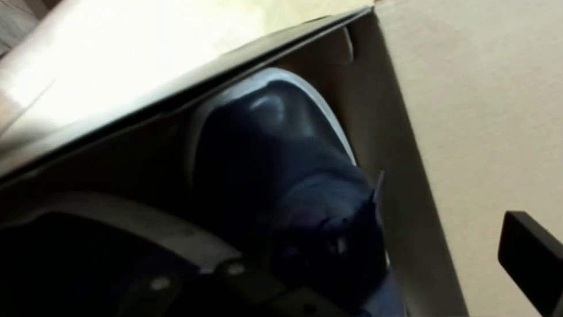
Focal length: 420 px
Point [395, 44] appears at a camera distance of 0.196 metres.
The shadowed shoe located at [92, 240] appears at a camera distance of 0.202 metres.
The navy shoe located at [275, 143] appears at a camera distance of 0.221 metres.
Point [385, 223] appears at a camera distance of 0.287 metres.
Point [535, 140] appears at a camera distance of 0.218 metres.
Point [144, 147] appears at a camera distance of 0.270 metres.
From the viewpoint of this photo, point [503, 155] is 0.218 metres away.
